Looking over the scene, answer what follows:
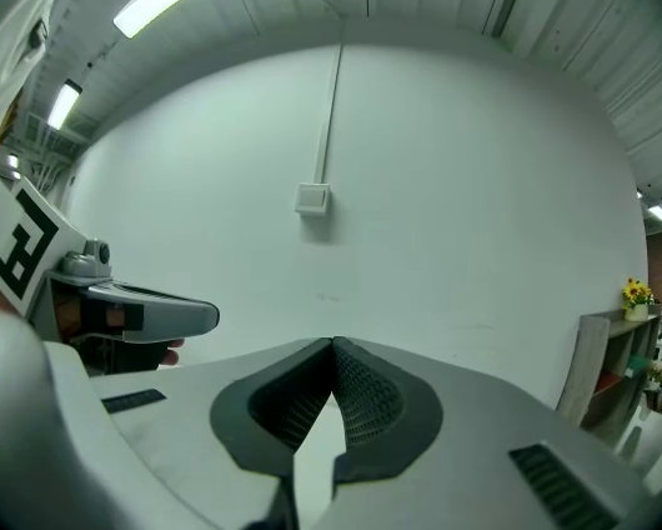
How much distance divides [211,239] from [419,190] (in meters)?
0.69

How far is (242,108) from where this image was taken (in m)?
0.61

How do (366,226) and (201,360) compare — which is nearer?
(366,226)

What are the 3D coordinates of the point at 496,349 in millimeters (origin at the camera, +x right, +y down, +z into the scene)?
(477, 255, 426)

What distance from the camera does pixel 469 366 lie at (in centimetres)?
43.8

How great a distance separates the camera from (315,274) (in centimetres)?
52.2

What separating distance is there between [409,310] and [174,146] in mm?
1226

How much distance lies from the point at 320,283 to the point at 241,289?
0.25 metres

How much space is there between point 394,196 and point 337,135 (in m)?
0.28

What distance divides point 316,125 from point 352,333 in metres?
0.67

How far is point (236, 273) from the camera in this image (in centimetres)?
56.3

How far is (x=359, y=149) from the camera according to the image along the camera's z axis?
20.36 inches

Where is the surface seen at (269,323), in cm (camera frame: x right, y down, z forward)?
(-18.2, 17.3, 53.6)

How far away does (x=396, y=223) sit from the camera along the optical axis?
0.49 m

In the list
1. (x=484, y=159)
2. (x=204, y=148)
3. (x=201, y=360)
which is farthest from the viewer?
(x=204, y=148)

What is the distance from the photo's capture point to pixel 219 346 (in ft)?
1.84

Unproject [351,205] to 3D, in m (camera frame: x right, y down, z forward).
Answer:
(0.058, -0.167, 0.514)

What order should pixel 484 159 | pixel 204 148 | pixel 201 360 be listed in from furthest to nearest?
pixel 204 148 → pixel 201 360 → pixel 484 159

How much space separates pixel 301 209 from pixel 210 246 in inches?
14.23

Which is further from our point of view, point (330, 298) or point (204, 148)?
point (204, 148)

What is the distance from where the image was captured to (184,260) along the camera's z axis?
60.5cm

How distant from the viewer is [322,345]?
99 mm

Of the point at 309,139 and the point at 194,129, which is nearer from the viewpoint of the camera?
the point at 309,139
